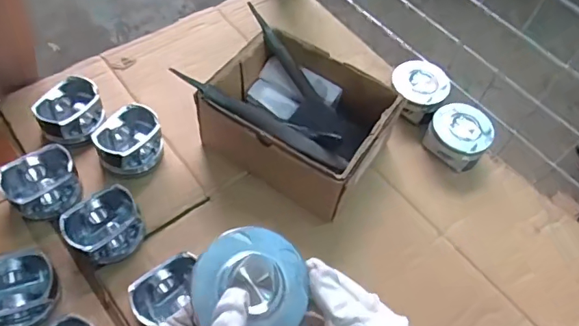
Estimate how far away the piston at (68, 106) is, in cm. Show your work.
Opposite edges: (40, 128), (100, 97)
Actual span: about 8.3 cm
Apparent span = sqrt((100 - 40)^2 + (128 - 97)^2) = 68 px
Focal length: about 480 px
Depth = focal length * actual span / apparent span = 480 * 8.3 / 68 = 58.6 cm
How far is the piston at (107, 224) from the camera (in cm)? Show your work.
Opposite edges: (67, 244), (136, 204)
Actual span: about 8.5 cm
Apparent span = sqrt((136 - 67)^2 + (244 - 204)^2) = 80 px
Depth = focal length * actual span / apparent span = 480 * 8.5 / 80 = 51.0 cm
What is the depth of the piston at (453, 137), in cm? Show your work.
Opposite edges: (434, 113), (485, 152)
Actual span: about 8.3 cm
Apparent span = sqrt((485 - 434)^2 + (152 - 113)^2) = 64 px
Depth = focal length * actual span / apparent span = 480 * 8.3 / 64 = 62.3 cm
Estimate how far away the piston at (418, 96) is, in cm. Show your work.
Opposite edges: (418, 60), (418, 124)
Actual span: about 8.7 cm
Apparent span = 124 - 60 = 64 px
Depth = focal length * actual span / apparent span = 480 * 8.7 / 64 = 65.2 cm
